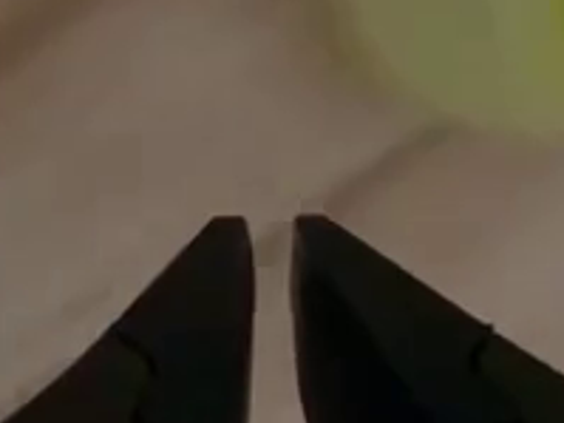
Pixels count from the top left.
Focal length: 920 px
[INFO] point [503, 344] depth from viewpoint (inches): 3.0
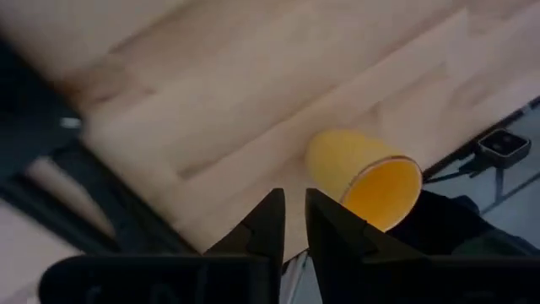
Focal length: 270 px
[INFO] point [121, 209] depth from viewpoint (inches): 9.9
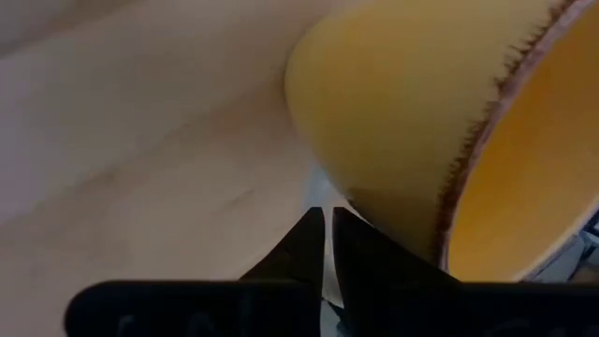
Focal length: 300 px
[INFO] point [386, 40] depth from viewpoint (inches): 3.1
